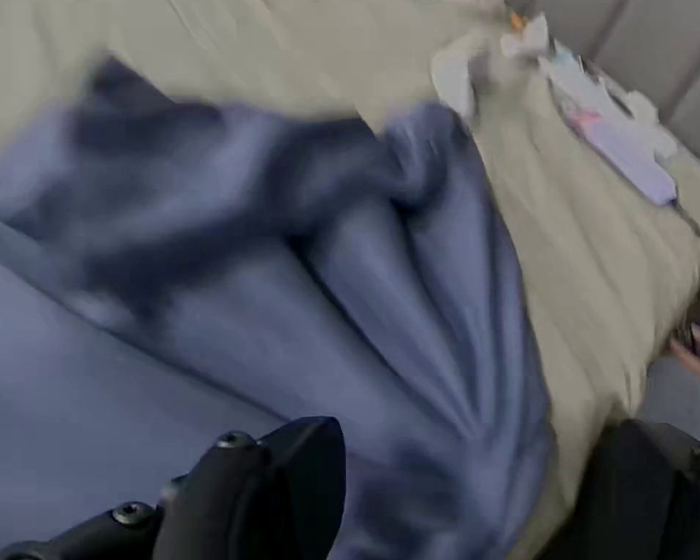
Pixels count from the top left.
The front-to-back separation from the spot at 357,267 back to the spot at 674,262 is 90 mm.
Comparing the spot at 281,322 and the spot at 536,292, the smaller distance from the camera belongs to the spot at 281,322.
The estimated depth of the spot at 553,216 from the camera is 280 mm.
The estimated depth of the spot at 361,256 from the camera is 172 mm.
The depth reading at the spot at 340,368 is 152 mm.
